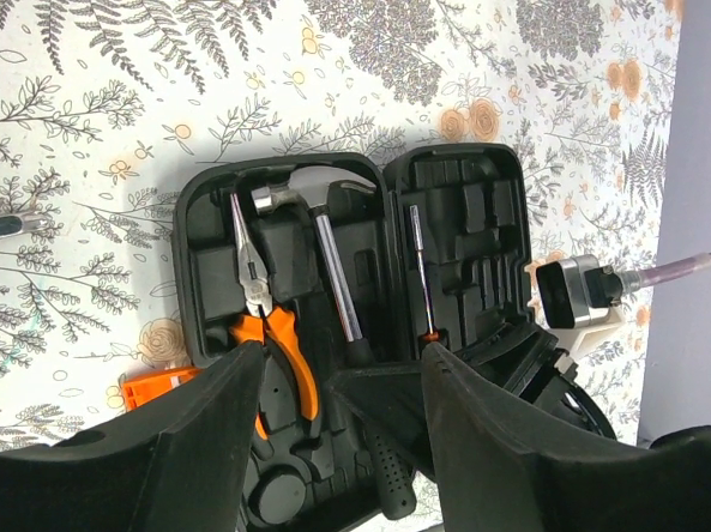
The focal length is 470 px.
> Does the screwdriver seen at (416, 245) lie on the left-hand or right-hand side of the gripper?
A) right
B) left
A) right
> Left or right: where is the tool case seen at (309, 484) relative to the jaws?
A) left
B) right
A) left
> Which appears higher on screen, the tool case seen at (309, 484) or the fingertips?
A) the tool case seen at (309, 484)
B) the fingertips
B) the fingertips
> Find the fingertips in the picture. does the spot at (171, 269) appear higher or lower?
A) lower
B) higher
B) higher
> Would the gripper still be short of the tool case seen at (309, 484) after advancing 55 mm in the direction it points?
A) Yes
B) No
B) No
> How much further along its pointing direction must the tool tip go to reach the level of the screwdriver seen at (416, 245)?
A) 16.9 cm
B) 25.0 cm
A) 16.9 cm
